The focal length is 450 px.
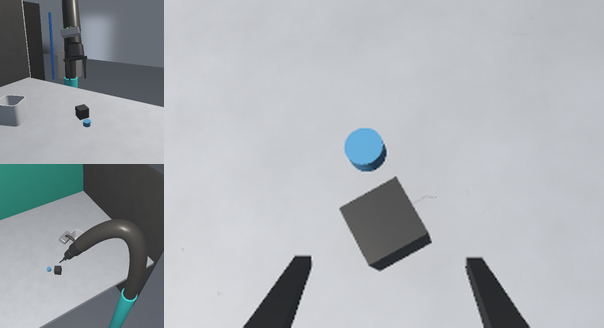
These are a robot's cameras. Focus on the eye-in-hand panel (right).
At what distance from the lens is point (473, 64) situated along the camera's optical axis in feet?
1.11

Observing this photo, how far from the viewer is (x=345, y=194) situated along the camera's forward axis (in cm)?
32.1

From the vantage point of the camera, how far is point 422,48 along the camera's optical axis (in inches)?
13.78

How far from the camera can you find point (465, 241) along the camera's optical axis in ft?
0.97

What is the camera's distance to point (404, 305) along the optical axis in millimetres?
290

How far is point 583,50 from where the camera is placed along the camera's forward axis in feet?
1.08

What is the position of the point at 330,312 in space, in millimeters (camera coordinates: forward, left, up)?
(296, 37, -102)

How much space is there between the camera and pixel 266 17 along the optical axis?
1.271 feet

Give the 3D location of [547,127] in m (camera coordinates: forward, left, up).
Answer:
(0.313, -0.119, 0.027)

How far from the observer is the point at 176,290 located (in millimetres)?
318

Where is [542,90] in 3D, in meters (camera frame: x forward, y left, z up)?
(0.323, -0.120, 0.056)

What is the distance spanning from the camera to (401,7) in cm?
36.7
